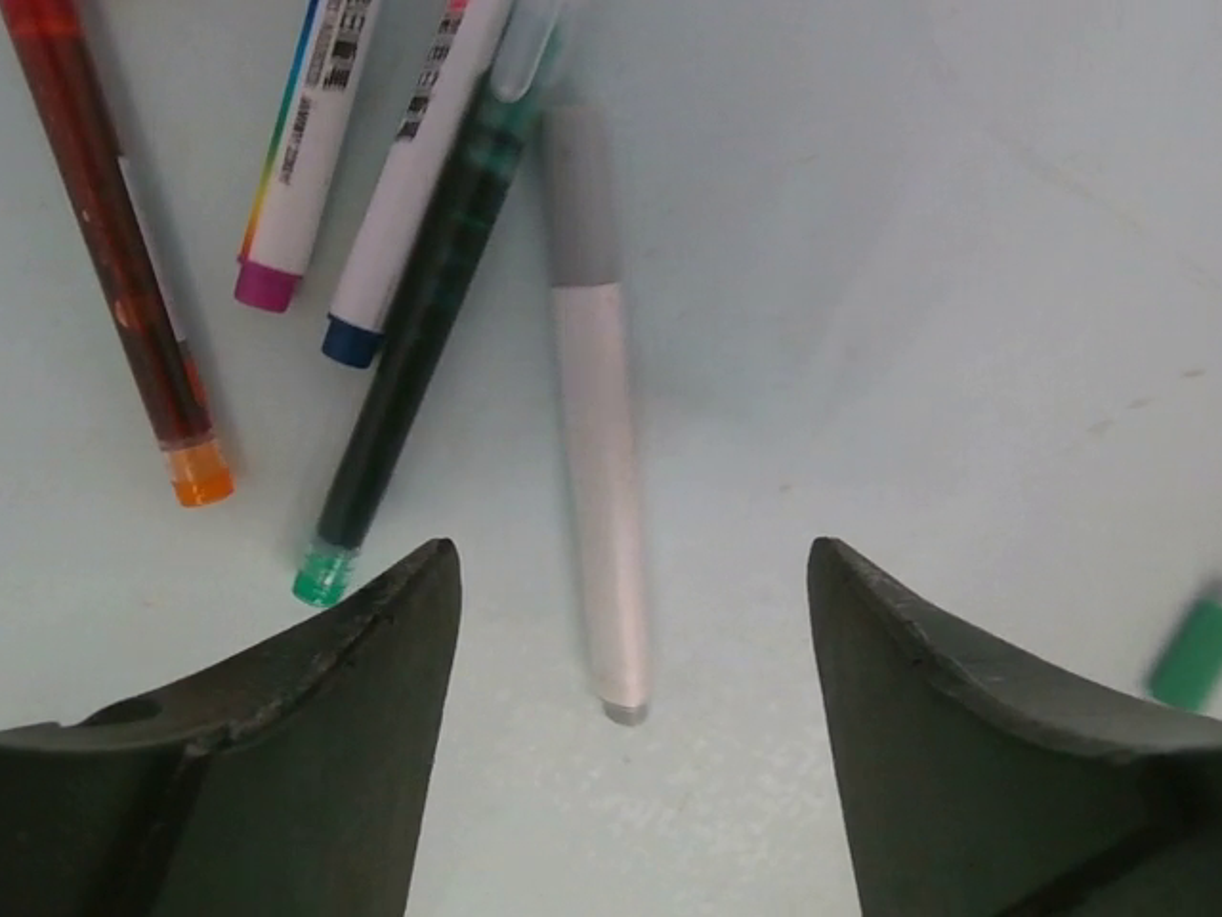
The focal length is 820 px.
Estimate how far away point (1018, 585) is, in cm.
20.1
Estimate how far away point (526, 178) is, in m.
0.150
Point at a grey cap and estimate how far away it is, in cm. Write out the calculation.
Position in the image: (583, 209)
Opposite edges: (576, 106), (587, 286)
Size in pixels = sqrt((587 - 576)^2 + (286 - 106)^2) = 180 px
Real size ≈ 3.2 cm
Distance from the camera = focal length * real size / size in pixels = 820 * 3.2 / 180 = 14.6 cm
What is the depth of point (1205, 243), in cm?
18.6
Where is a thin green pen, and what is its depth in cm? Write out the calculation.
Position in the image: (482, 167)
Opposite edges: (400, 285), (458, 309)
Size in pixels = sqrt((458 - 400)^2 + (309 - 285)^2) = 63 px
Real size ≈ 1.1 cm
Distance from the camera = focal length * real size / size in pixels = 820 * 1.1 / 63 = 14.3 cm
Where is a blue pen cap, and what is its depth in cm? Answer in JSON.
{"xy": [352, 344], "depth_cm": 14.2}
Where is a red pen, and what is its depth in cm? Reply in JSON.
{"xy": [178, 428], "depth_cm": 14.1}
